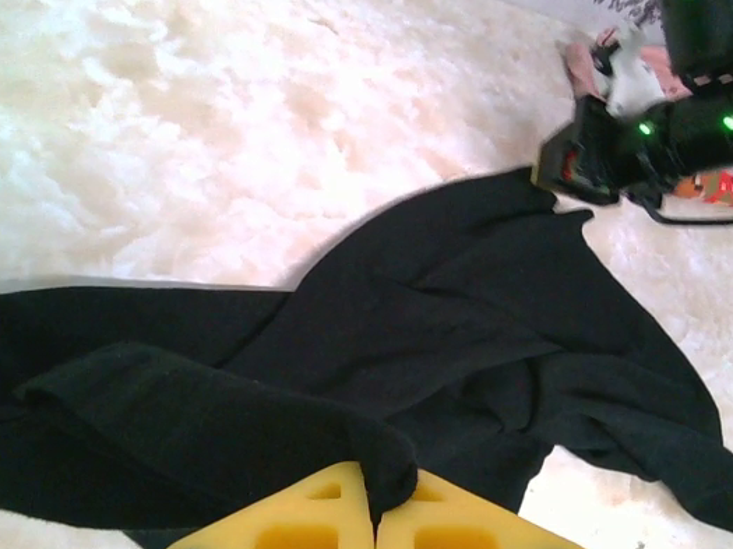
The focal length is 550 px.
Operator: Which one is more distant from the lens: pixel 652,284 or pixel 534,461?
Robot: Pixel 652,284.
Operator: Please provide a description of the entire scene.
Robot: A large piece of black fabric lies in loose folds on a pale, fluffy surface, and the yellow jaws of a gripper pinch a portion of it at the bottom edge of the view. At the upper right, a dark mechanical device with small green lights reaches into view near the fabric. Some pink, white and red items are partly visible behind that device.
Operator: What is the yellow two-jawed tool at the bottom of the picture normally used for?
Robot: It is normally used for grasping and holding objects.
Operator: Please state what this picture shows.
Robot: A yellow gripper is holding part of a black cloth that lies spread over a fluffy, cream-coloured surface.
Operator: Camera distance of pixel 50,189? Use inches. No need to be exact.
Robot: 13in.
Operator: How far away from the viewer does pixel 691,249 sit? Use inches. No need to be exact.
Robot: 23in.
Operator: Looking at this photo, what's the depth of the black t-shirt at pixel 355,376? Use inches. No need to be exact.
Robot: 13in.
